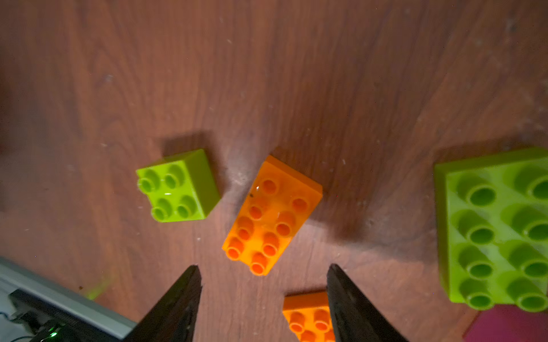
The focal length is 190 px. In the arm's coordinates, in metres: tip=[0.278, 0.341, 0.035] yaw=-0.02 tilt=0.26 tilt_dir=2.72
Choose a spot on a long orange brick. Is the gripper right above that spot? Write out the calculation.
Long orange brick: pixel (273, 216)
Where the gripper would land: (271, 260)
Gap right in the image ≈ 0.001 m
Gap up in the image ≈ 0.024 m
Image right, in the arm's axes = (cos(yaw), sin(yaw)) = (cos(-0.02), sin(-0.02)) = (1.000, -0.020)
Image up, in the arm's axes = (-sin(yaw), cos(yaw)) = (0.020, 1.000)
Move = gap right × image right + gap up × image up = 0.001 × (1.000, -0.020) + 0.024 × (0.020, 1.000) = (0.001, 0.024) m
Goal = tip + move = (0.278, 0.341) + (0.001, 0.024) = (0.279, 0.365) m
Distance to move = √(0.001² + 0.024²) = 0.024 m
Lined up (within 0.02 m)? 0.024 ≥ 0.02, so no
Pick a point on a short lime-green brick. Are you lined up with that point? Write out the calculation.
Short lime-green brick: pixel (177, 186)
Where the gripper would land: (271, 260)
Gap right in the image ≈ -0.046 m
Gap up in the image ≈ 0.039 m
Image right, in the arm's axes = (cos(yaw), sin(yaw)) = (cos(-0.02), sin(-0.02)) = (1.000, -0.020)
Image up, in the arm's axes = (-sin(yaw), cos(yaw)) = (0.020, 1.000)
Move = gap right × image right + gap up × image up = -0.046 × (1.000, -0.020) + 0.039 × (0.020, 1.000) = (-0.045, 0.040) m
Goal = tip + move = (0.278, 0.341) + (-0.045, 0.040) = (0.233, 0.381) m
Distance to move = √((-0.045)² + 0.040²) = 0.060 m
Lined up (within 0.02 m)? 0.060 ≥ 0.02, so no
